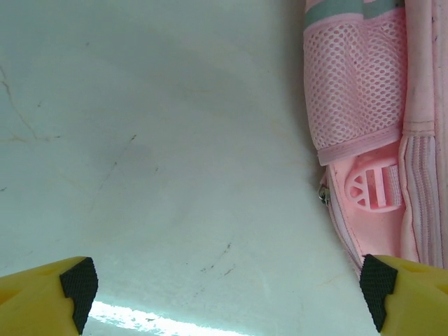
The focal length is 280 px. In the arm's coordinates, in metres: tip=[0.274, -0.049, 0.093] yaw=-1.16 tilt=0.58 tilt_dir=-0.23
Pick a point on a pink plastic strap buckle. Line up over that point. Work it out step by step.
Pink plastic strap buckle: pixel (372, 185)
Going straight down, the gripper lands at: (182, 226)
Gap right in the picture ≈ 0.114 m
Gap up in the picture ≈ 0.023 m
Picture right, in the arm's axes = (cos(yaw), sin(yaw)) = (cos(-1.16), sin(-1.16)) = (0.399, -0.917)
Picture up, in the arm's axes = (-sin(yaw), cos(yaw)) = (0.917, 0.399)
Move = gap right × picture right + gap up × picture up = 0.114 × (0.399, -0.917) + 0.023 × (0.917, 0.399) = (0.067, -0.095) m
Target = tip + move = (0.274, -0.049) + (0.067, -0.095) = (0.341, -0.144) m
Distance to move = √(0.067² + (-0.095)²) = 0.116 m
Already lined up (within 0.02 m)? 0.116 ≥ 0.02, so no
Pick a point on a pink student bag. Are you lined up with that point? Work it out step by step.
Pink student bag: pixel (376, 52)
Going straight down, the gripper lands at: (182, 226)
Gap right in the picture ≈ 0.103 m
Gap up in the picture ≈ 0.099 m
Picture right, in the arm's axes = (cos(yaw), sin(yaw)) = (cos(-1.16), sin(-1.16)) = (0.399, -0.917)
Picture up, in the arm's axes = (-sin(yaw), cos(yaw)) = (0.917, 0.399)
Move = gap right × picture right + gap up × picture up = 0.103 × (0.399, -0.917) + 0.099 × (0.917, 0.399) = (0.132, -0.055) m
Target = tip + move = (0.274, -0.049) + (0.132, -0.055) = (0.406, -0.104) m
Distance to move = √(0.132² + (-0.055)²) = 0.143 m
Lined up (within 0.02 m)? 0.143 ≥ 0.02, so no
